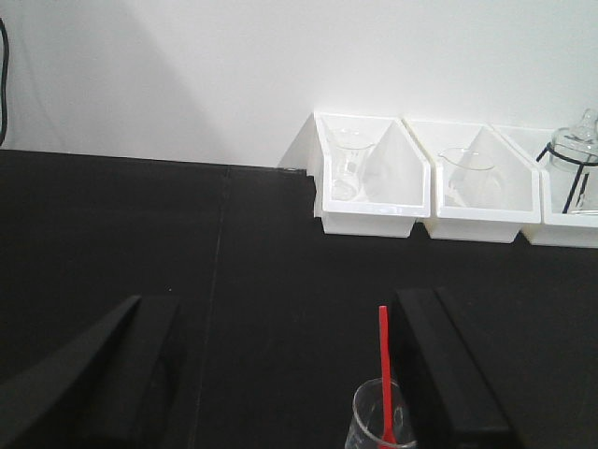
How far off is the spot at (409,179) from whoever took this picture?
Estimated at 67.9 cm.
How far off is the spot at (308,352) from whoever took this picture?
Estimated at 48.7 cm.
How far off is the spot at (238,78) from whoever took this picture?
Estimated at 75.5 cm.
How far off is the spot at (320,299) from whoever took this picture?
Estimated at 55.6 cm.
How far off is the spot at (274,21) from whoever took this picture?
Estimated at 71.3 cm.
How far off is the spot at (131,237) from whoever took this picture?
Estimated at 62.3 cm.
